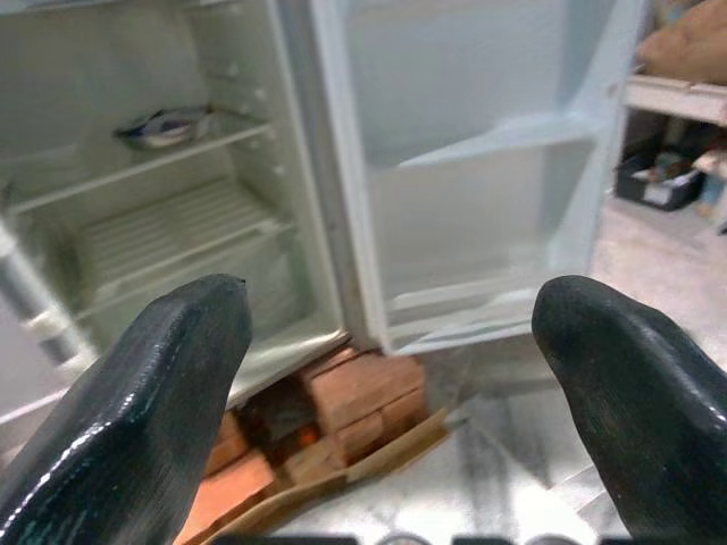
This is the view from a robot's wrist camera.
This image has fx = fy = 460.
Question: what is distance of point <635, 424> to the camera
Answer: 70 mm

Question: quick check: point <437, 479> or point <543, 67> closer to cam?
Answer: point <543, 67>

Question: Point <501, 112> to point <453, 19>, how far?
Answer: 147 mm

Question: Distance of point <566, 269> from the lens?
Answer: 758 mm

